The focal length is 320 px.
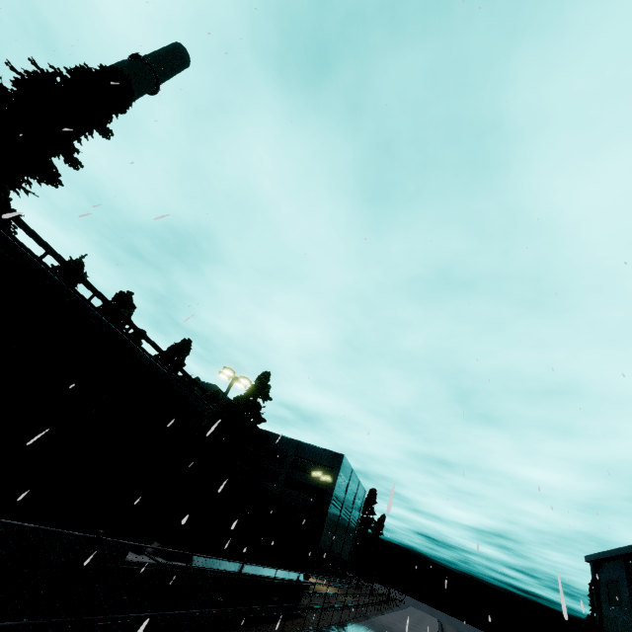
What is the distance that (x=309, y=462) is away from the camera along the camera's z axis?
50.2 metres

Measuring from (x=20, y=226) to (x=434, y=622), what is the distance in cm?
7205

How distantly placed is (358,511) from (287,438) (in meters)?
25.3

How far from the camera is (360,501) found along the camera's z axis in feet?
212

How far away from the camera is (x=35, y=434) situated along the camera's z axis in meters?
4.90

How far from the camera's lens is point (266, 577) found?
12.3m

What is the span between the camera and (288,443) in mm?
52938

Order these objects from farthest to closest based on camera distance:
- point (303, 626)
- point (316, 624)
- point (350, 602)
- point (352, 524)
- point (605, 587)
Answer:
point (352, 524) > point (605, 587) > point (350, 602) > point (316, 624) > point (303, 626)

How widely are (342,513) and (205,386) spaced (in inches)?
1219

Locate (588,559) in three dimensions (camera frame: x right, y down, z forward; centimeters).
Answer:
(4025, 3601, 4675)

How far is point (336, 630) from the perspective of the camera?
1664 centimetres

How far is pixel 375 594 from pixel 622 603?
3212 cm

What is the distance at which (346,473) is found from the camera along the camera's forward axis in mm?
52156

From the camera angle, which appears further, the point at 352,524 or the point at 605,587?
the point at 352,524

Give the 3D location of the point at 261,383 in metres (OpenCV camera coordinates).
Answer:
(-5.30, 6.55, 30.58)

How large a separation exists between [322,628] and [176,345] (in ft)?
87.9

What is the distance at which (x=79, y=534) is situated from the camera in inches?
187

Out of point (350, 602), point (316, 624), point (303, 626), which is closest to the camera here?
point (303, 626)

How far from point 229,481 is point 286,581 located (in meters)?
7.76

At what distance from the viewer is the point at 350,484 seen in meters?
54.4

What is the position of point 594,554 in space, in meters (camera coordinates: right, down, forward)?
(39.67, 33.91, 44.94)

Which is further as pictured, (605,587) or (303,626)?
(605,587)
